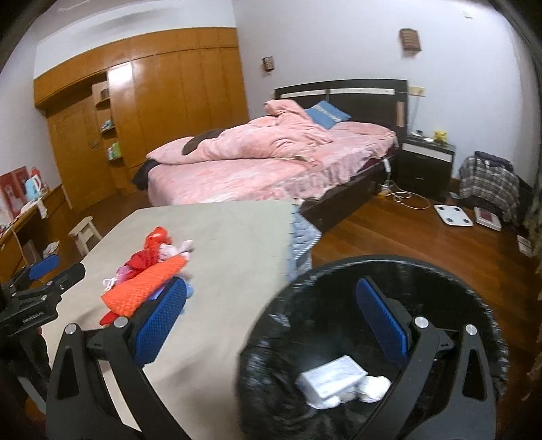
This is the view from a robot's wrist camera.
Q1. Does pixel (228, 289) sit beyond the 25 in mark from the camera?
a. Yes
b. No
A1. b. No

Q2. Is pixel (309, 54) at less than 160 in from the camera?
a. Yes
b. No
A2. a. Yes

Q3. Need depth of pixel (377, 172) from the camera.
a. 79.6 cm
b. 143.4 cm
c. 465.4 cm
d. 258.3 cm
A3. b. 143.4 cm

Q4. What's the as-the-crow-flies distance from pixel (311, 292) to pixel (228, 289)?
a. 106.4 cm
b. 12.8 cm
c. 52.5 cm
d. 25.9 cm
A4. b. 12.8 cm

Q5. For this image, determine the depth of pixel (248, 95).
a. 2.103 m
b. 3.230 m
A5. b. 3.230 m

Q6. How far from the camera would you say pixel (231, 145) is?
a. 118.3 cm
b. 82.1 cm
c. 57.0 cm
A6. a. 118.3 cm

